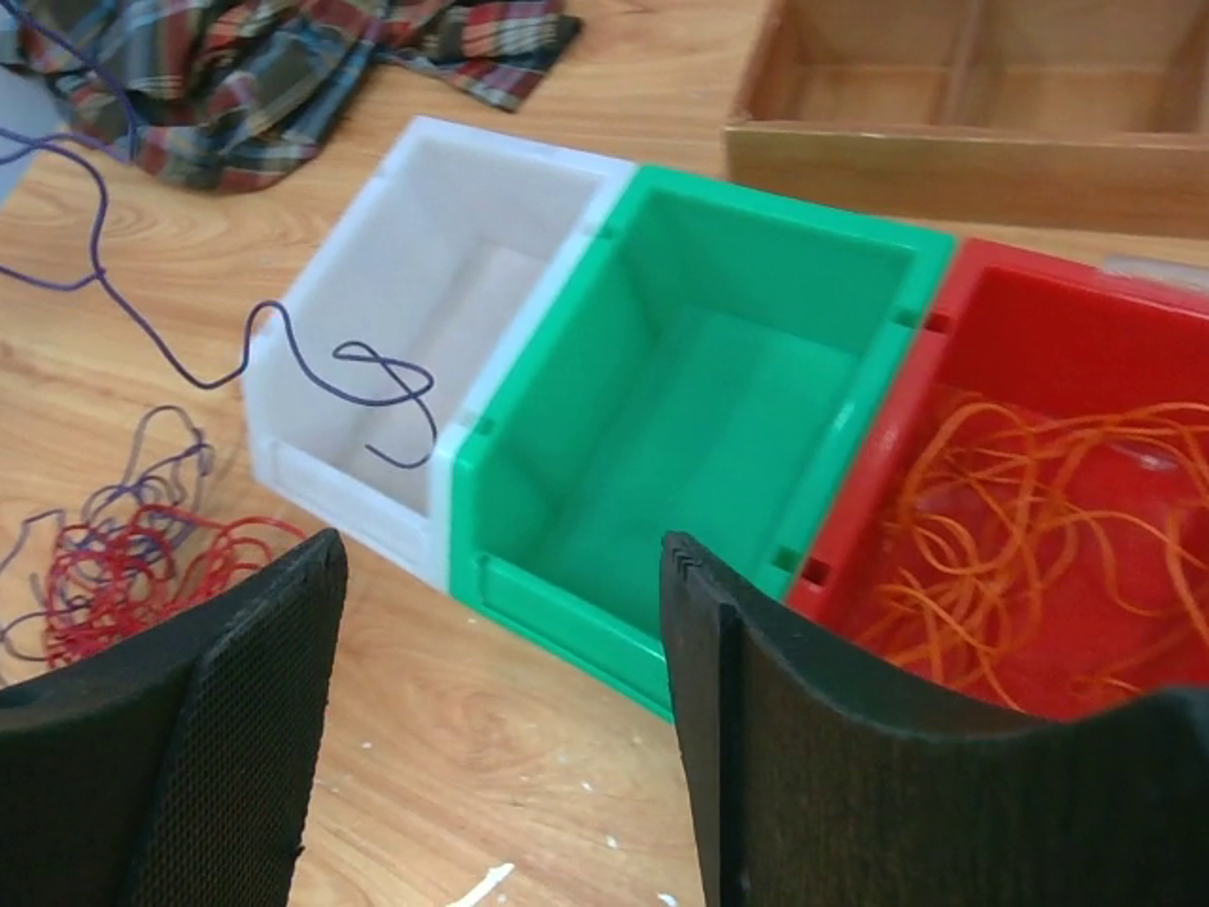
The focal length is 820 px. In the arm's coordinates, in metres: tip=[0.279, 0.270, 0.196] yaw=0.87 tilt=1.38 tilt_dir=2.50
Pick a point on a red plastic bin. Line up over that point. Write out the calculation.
Red plastic bin: pixel (1075, 341)
Where the gripper would land: (679, 726)
Error right in the image ≈ 0.147 m
Error up in the image ≈ 0.100 m
Image right, in the arm's axes = (cos(yaw), sin(yaw)) = (cos(0.87), sin(0.87)) = (0.645, 0.764)
Image up, in the arm's axes = (-sin(yaw), cos(yaw)) = (-0.764, 0.645)
Move = error right * image right + error up * image up = 0.147 * (0.645, 0.764) + 0.100 * (-0.764, 0.645) = (0.018, 0.177) m
New position = tip + move = (0.279, 0.270) + (0.018, 0.177) = (0.297, 0.447) m
Distance to move = sqrt(0.018^2 + 0.177^2) = 0.178 m
Lined up already (within 0.02 m)? 0.178 >= 0.02, so no
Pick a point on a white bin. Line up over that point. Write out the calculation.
White bin: pixel (441, 265)
Where the gripper would land: (679, 726)
Error right in the image ≈ -0.098 m
Error up in the image ≈ 0.228 m
Image right, in the arm's axes = (cos(yaw), sin(yaw)) = (cos(0.87), sin(0.87)) = (0.645, 0.764)
Image up, in the arm's axes = (-sin(yaw), cos(yaw)) = (-0.764, 0.645)
Move = error right * image right + error up * image up = -0.098 * (0.645, 0.764) + 0.228 * (-0.764, 0.645) = (-0.237, 0.072) m
New position = tip + move = (0.279, 0.270) + (-0.237, 0.072) = (0.042, 0.342) m
Distance to move = sqrt((-0.237)^2 + 0.072^2) = 0.248 m
Lined up already (within 0.02 m)? 0.248 >= 0.02, so no
